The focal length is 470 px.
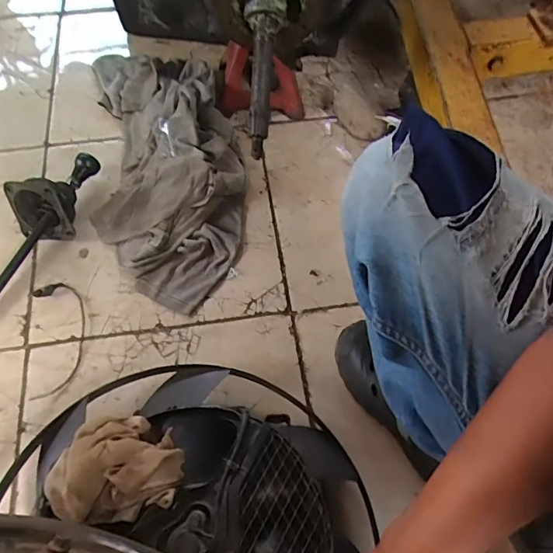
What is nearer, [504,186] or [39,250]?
[504,186]

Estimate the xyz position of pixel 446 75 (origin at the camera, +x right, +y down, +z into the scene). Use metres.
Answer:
(0.275, -0.324, 0.757)

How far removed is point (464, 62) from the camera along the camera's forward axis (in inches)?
30.05

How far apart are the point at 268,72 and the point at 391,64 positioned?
46.1 cm

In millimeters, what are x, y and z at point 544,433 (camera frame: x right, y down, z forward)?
(170, 100, 297)

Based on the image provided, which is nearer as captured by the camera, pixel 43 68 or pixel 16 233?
pixel 16 233

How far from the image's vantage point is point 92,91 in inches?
34.90

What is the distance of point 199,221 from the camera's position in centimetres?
79.7

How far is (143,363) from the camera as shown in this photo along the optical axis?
0.70 m

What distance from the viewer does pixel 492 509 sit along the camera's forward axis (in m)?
0.30

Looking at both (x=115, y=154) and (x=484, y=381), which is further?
(x=115, y=154)

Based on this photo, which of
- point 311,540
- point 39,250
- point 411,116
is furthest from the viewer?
point 39,250

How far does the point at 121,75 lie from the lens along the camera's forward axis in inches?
35.31

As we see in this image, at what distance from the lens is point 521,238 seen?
0.34 meters

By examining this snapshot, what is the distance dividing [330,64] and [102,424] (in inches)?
32.73

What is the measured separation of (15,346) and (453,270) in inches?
24.97

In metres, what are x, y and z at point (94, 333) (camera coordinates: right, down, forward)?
(-0.277, 0.087, 0.713)

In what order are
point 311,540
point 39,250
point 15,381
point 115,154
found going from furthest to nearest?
1. point 115,154
2. point 39,250
3. point 15,381
4. point 311,540

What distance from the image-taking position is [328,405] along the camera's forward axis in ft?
2.23

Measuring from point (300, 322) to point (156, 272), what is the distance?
0.24 meters

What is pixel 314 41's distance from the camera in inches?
26.72

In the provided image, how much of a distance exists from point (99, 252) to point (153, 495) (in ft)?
1.38
